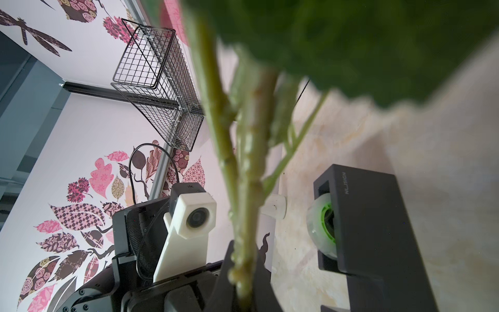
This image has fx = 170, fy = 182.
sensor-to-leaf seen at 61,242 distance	59.7 cm.
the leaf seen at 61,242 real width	6.4 cm.
